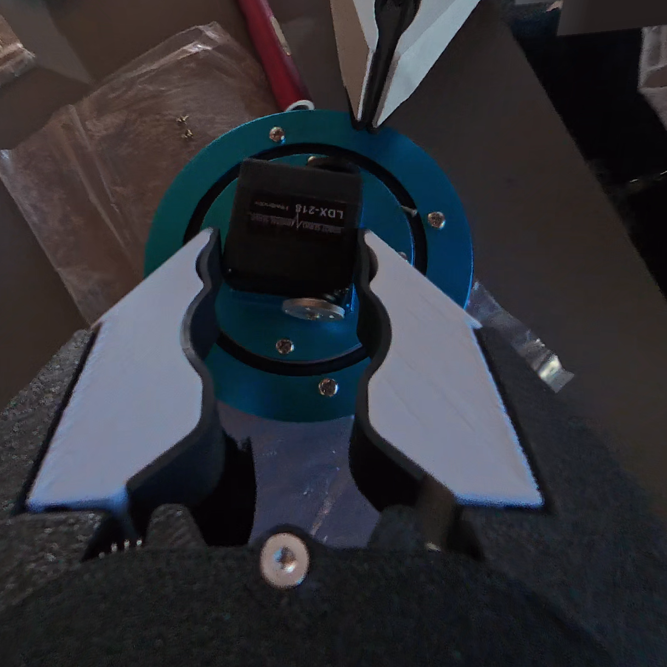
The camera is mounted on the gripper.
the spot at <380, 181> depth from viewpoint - 6.4 in
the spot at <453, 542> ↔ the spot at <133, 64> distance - 12.5 in
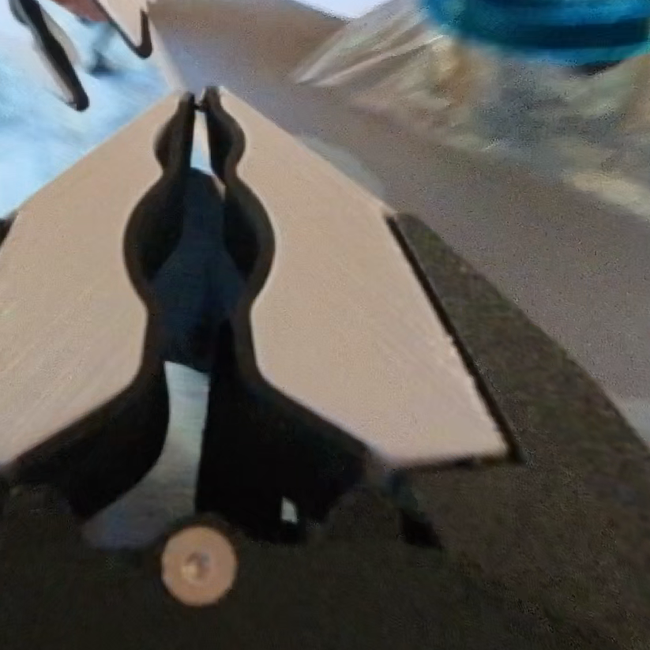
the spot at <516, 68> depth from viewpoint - 11.9 in
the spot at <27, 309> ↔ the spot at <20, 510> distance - 1.0 in
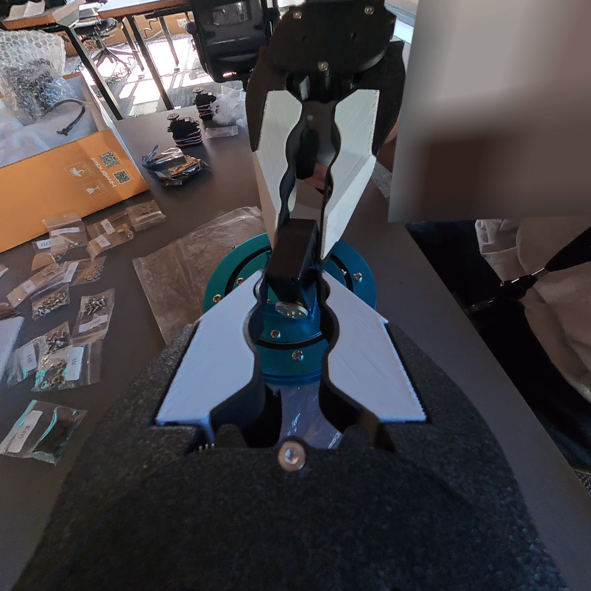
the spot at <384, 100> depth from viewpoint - 5.5 in
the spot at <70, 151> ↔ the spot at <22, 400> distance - 11.3 in
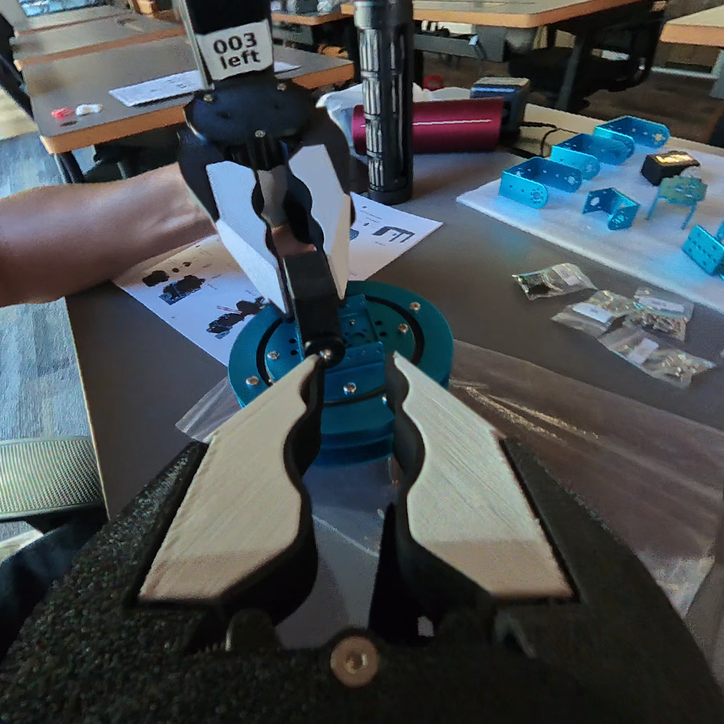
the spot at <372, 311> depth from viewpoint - 9.4 in
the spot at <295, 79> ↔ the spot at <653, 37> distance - 73.4 in
